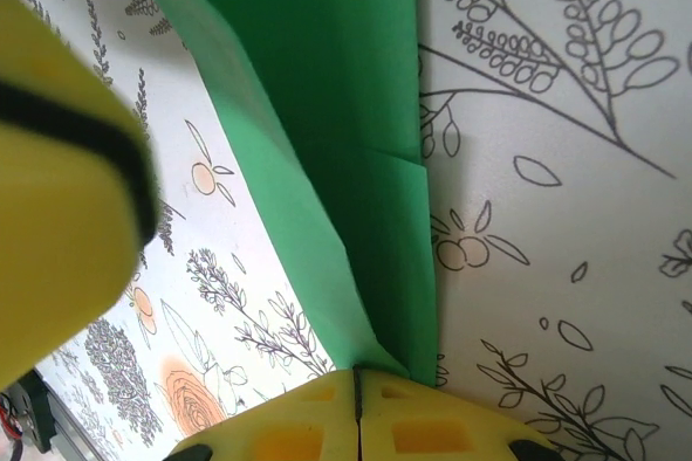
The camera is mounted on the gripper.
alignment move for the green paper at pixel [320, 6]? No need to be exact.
1 cm to the left and 7 cm up.
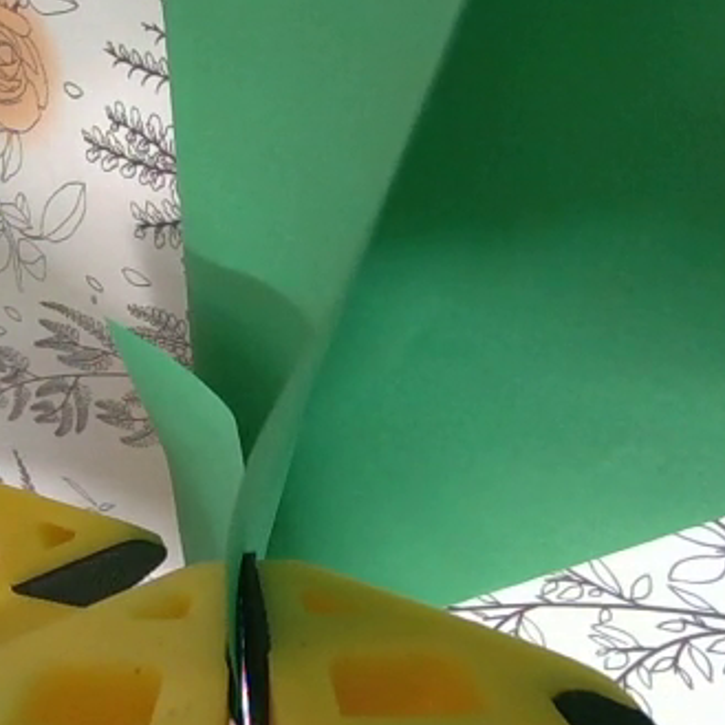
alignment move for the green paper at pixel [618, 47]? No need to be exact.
4 cm to the right and 5 cm up.
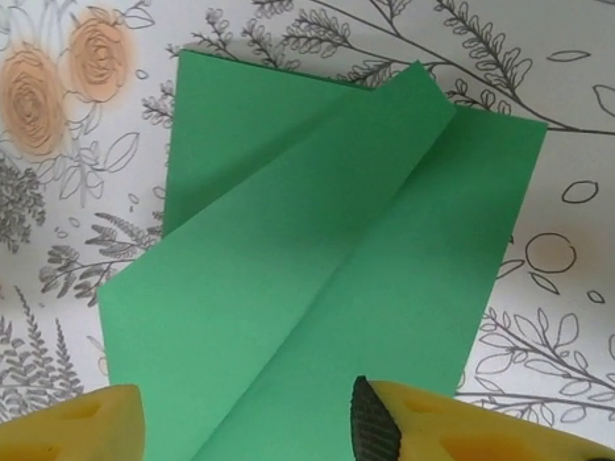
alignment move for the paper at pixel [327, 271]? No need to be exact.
2 cm to the right and 1 cm up.
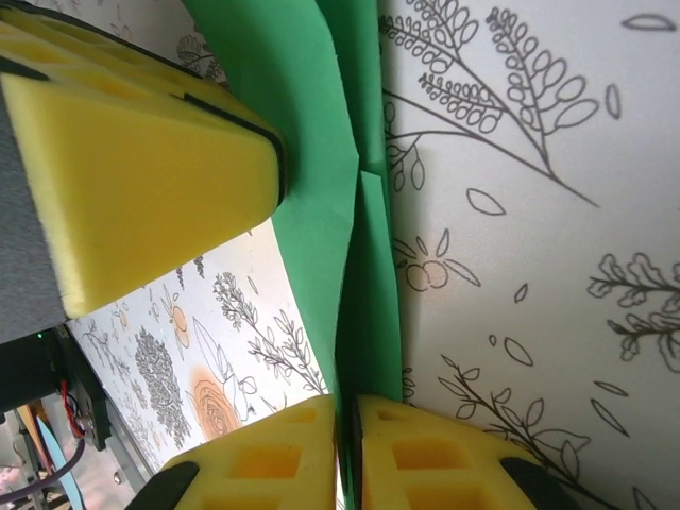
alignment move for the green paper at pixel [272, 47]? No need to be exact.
1 cm to the left and 7 cm up.
